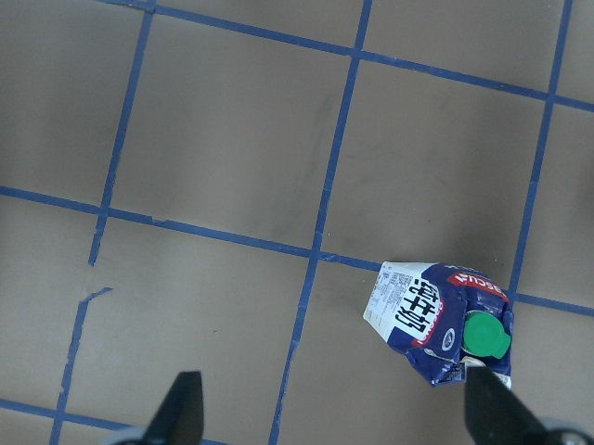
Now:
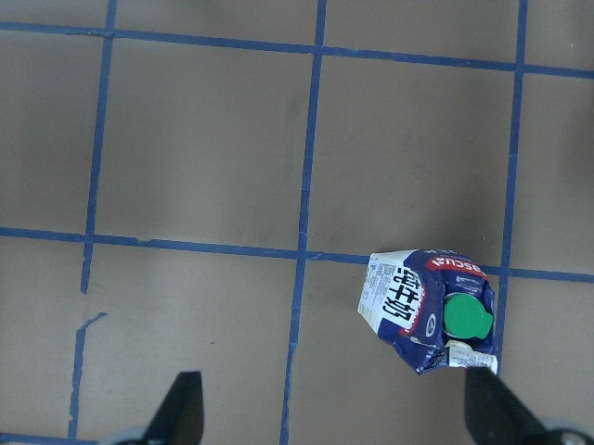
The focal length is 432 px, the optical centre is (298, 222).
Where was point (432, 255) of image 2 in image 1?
[454, 270]
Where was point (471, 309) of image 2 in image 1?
[491, 328]
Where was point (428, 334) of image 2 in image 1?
[444, 348]
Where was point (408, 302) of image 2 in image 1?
[424, 314]
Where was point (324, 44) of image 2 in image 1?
[363, 49]
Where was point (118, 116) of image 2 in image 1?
[149, 92]
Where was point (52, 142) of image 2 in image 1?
[78, 109]
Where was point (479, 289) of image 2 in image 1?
[499, 310]
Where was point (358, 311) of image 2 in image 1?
[364, 316]
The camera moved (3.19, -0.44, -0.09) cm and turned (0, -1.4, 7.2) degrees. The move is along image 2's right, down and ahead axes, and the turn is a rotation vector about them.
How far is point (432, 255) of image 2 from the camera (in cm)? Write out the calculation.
Same point in image 1: (454, 270)
Lens distortion: small
Corrected for the turn = (454, 270) rotated by (0, 1.4, -7.2) degrees = (471, 250)
Disparity in x = 471 - 432 = 39 px
Pixels from centre = 471 - 298 = 173 px
Depth = (focal length * move right - pixels from centre * move ahead) / disparity = (432 * 3.19 - 173 * (-0.09)) / 39 = (1378.08 - (-15.57)) / 39 = 1393.65 / 39 = 35.7 cm
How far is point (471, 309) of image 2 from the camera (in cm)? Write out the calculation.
Same point in image 1: (491, 328)
Lens distortion: small
Corrected for the turn = (491, 328) rotated by (0, 1.4, -7.2) degrees = (516, 303)
Disparity in x = 516 - 471 = 45 px
Pixels from centre = 516 - 298 = 218 px
Depth = (focal length * move right - pixels from centre * move ahead) / disparity = (432 * 3.19 - 218 * (-0.09)) / 45 = (1378.08 - (-19.62)) / 45 = 1397.7 / 45 = 31.1 cm
